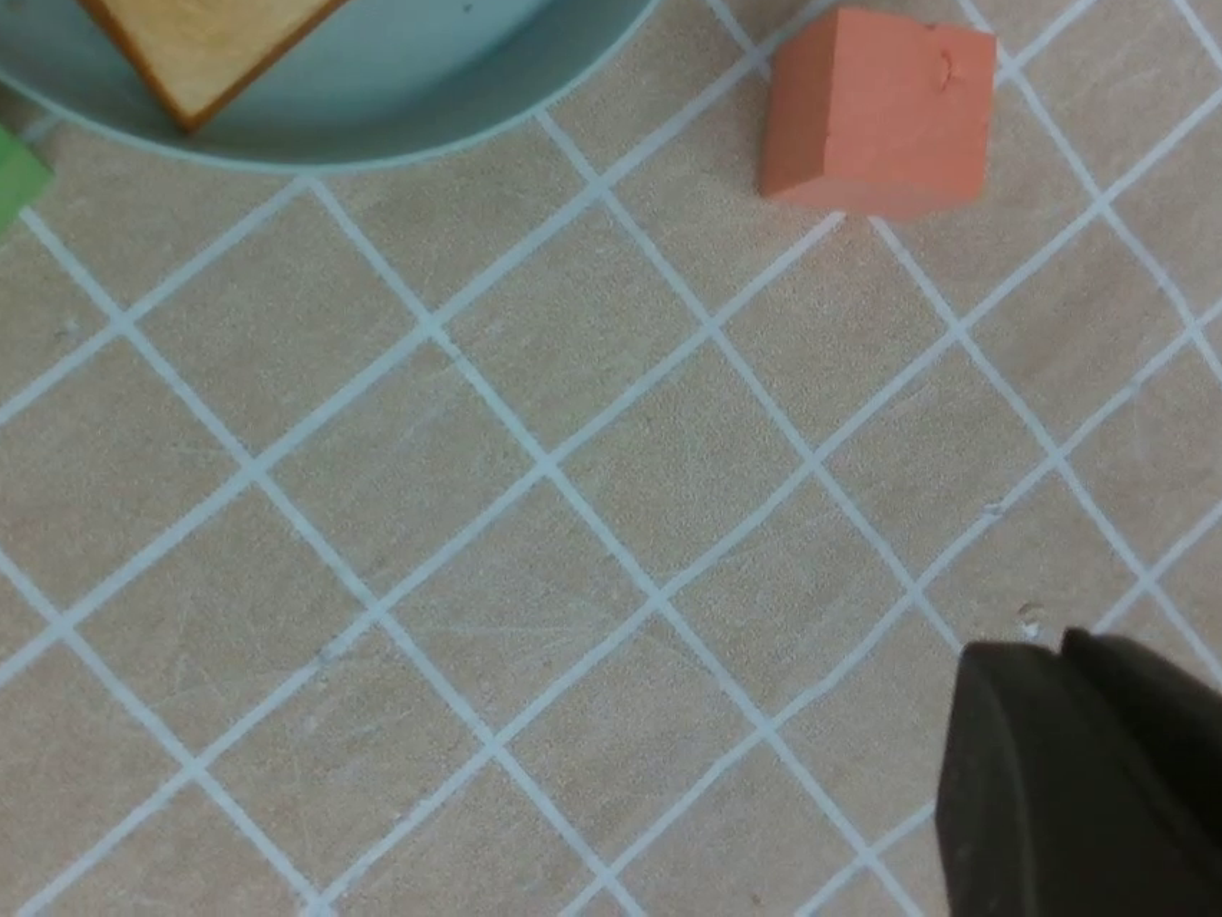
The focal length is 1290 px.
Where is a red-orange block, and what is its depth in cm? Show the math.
Location: (884, 79)
Endpoints: (770, 101), (988, 127)
Apparent size = √((988 − 770)² + (127 − 101)²) = 220 px
True size ≈ 4.7 cm
Distance from the camera = focal length × true size / apparent size = 1290 × 4.7 / 220 = 27.6 cm
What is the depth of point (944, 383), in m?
0.30
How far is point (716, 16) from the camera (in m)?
0.29
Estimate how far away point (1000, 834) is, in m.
0.10
